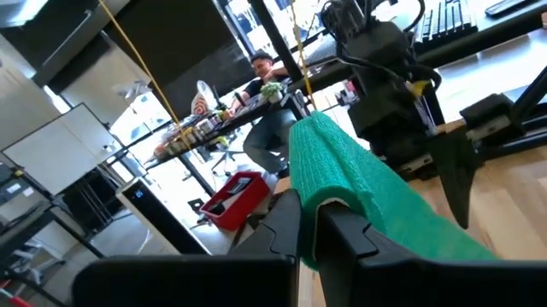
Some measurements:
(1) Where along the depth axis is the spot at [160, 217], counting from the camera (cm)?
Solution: 164.0
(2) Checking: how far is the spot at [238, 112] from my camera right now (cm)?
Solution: 218.6
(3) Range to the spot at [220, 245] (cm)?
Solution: 235.6
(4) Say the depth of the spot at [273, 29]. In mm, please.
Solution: 976
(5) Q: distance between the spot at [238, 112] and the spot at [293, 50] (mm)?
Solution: 1225
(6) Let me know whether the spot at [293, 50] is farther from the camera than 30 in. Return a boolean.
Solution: True
